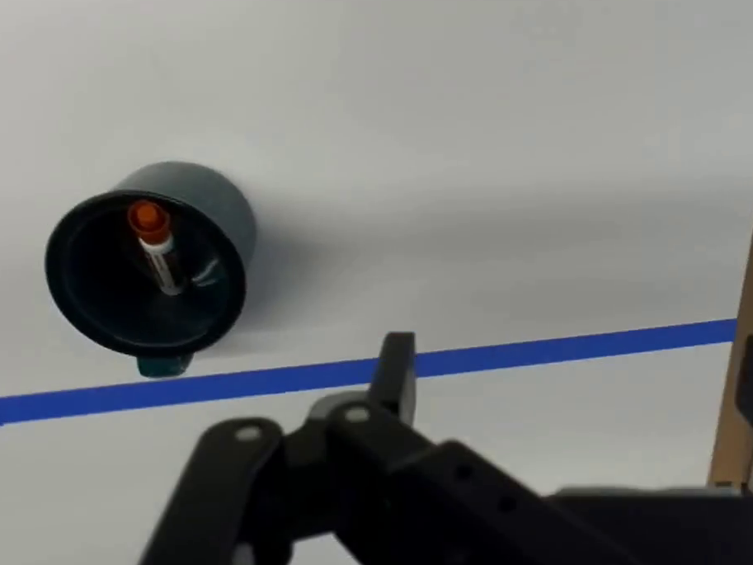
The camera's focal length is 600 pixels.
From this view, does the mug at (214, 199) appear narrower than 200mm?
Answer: Yes.
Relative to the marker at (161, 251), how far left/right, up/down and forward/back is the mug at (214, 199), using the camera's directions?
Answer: 22mm to the right / 33mm up / 20mm forward.
